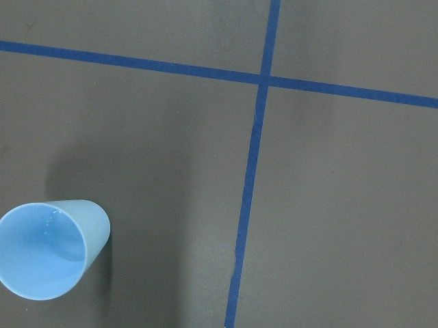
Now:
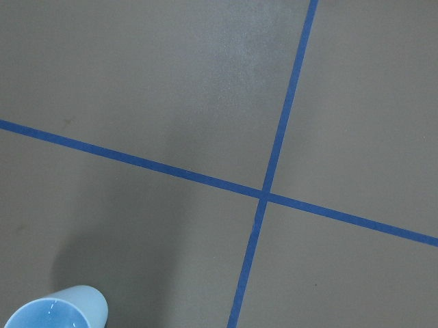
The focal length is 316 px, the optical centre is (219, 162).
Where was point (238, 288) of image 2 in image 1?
[246, 185]
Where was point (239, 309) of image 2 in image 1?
[250, 207]
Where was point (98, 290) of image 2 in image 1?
[97, 204]
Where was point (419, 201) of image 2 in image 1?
out of view
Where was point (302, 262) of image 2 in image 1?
[314, 150]
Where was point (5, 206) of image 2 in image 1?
out of view
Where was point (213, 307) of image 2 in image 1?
[221, 208]
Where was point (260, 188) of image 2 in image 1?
[258, 72]
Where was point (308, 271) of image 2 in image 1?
[323, 158]
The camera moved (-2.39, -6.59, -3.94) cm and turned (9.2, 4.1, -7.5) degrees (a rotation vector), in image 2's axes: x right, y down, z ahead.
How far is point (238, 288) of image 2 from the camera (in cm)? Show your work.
Match in image 1: (246, 185)
Lens distortion: small
Without the rotation = (246, 185) rotated by (-9.2, -4.1, 7.5) degrees = (217, 239)
Disparity in y = 239 - 288 = -49 px
Pixels from centre = 239 - 162 = 77 px
Depth = (focal length * move down - pixels from centre * move ahead) / disparity = (316 * (-6.59) - 77 * (-3.94)) / (-49) = (-2082.44 - (-303.38)) / (-49) = -1779.06 / (-49) = 36.3 cm
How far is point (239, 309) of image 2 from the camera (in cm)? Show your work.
Match in image 1: (250, 207)
Lens distortion: small
Without the rotation = (250, 207) rotated by (-9.2, -4.1, 7.5) degrees = (218, 262)
Disparity in y = 262 - 309 = -47 px
Pixels from centre = 262 - 162 = 100 px
Depth = (focal length * move down - pixels from centre * move ahead) / disparity = (316 * (-6.59) - 100 * (-3.94)) / (-47) = (-2082.44 - (-394)) / (-47) = -1688.44 / (-47) = 35.9 cm
